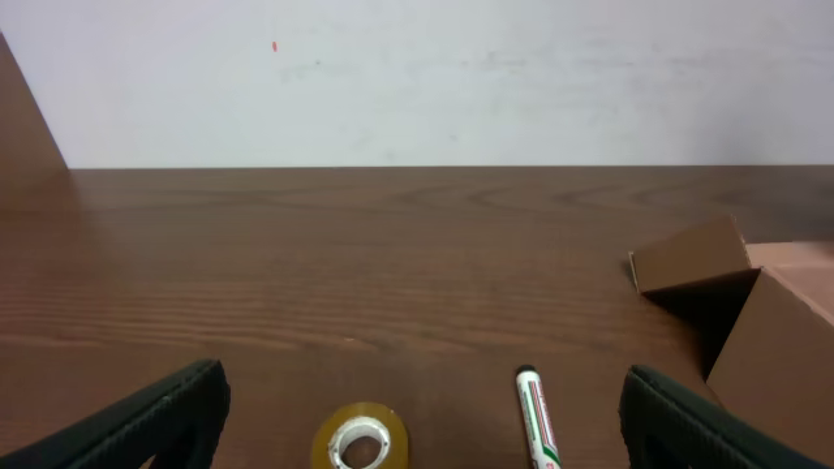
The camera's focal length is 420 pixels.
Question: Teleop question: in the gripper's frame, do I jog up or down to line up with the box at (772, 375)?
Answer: down

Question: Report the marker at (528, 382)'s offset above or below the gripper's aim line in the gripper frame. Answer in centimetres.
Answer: down by 13.5 centimetres

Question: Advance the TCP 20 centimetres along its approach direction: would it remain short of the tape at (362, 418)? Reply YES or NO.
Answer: NO

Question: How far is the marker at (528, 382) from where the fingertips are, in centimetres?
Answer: 20.3 centimetres

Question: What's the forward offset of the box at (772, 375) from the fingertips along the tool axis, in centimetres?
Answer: 9.8 centimetres

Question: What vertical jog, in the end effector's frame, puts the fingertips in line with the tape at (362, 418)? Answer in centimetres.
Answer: down by 13.7 centimetres

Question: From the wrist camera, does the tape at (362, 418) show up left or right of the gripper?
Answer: left

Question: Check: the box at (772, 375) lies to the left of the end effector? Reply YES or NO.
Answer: NO

